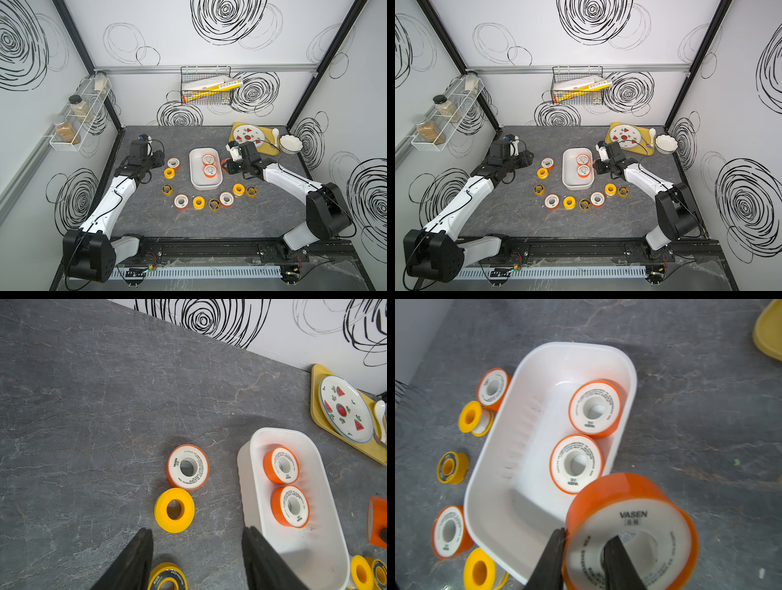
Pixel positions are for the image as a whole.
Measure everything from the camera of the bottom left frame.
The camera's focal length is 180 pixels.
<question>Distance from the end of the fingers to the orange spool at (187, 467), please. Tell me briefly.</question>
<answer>Approximately 216 millimeters.</answer>
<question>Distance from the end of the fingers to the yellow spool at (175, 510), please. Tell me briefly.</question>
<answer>Approximately 197 millimeters.</answer>
